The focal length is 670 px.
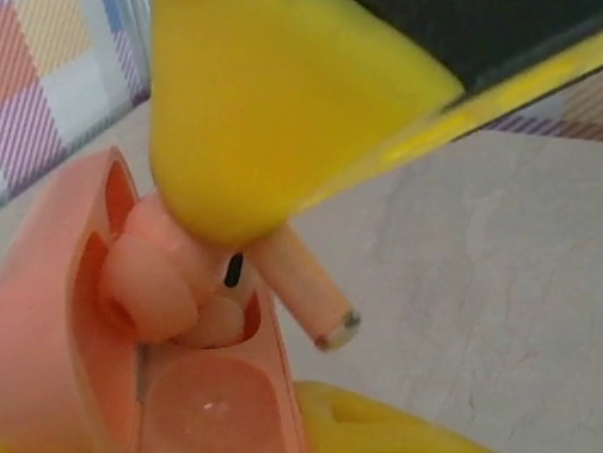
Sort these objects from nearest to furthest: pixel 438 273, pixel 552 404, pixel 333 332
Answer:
pixel 333 332 → pixel 552 404 → pixel 438 273

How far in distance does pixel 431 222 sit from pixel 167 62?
0.48 m

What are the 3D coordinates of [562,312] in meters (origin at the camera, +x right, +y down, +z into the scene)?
(0.159, 0.052, 0.440)

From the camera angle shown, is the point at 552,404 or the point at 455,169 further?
the point at 455,169

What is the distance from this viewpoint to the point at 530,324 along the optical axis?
0.43m

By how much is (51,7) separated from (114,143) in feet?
0.53

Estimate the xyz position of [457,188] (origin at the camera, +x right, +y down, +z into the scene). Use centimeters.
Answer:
(12.5, -3.2, 56.4)

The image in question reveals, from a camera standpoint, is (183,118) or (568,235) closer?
(183,118)

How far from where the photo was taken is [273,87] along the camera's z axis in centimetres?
6.1

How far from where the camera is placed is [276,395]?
7.9 cm

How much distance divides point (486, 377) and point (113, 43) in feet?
1.90

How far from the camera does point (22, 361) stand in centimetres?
5.6

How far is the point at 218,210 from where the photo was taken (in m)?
0.07

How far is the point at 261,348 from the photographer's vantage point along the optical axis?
0.09m

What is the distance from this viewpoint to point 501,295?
0.46 m

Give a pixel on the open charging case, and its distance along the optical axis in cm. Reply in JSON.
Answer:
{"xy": [203, 445], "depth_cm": 7.4}

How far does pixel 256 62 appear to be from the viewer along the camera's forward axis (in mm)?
60

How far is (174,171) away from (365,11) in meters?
0.03
